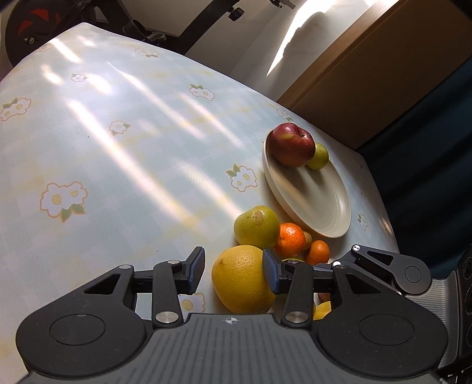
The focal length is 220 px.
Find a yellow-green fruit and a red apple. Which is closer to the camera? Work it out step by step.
Yellow-green fruit: pixel (258, 227), depth ≈ 20.0 cm
Red apple: pixel (291, 144), depth ≈ 29.2 cm
Compare the depths: 20.0 < 29.2
Answer: yellow-green fruit
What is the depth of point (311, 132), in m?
0.480
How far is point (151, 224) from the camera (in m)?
0.188
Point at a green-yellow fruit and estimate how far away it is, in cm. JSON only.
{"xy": [320, 159], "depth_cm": 35.2}
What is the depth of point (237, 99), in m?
0.369
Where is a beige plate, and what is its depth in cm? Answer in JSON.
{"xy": [313, 198], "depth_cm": 33.8}
